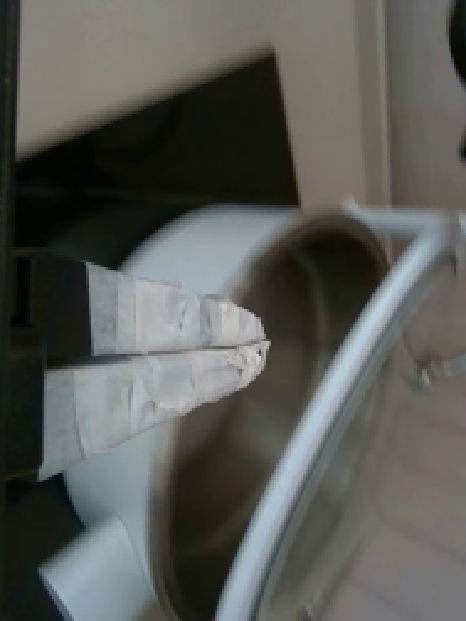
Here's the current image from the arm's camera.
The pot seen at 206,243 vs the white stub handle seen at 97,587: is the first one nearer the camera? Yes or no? No.
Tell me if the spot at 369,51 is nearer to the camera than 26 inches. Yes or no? Yes.
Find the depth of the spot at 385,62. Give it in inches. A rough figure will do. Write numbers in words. Nineteen inches.
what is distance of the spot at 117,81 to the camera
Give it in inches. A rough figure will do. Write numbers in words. Ten inches.
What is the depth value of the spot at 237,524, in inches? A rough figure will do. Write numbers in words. Fifteen inches.
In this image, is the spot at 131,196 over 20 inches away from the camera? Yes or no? No.
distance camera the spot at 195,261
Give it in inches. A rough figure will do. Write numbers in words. Ten inches.
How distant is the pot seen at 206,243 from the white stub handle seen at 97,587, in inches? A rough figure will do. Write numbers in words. Eight inches.
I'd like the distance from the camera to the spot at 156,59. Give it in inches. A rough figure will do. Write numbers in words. Eleven inches.
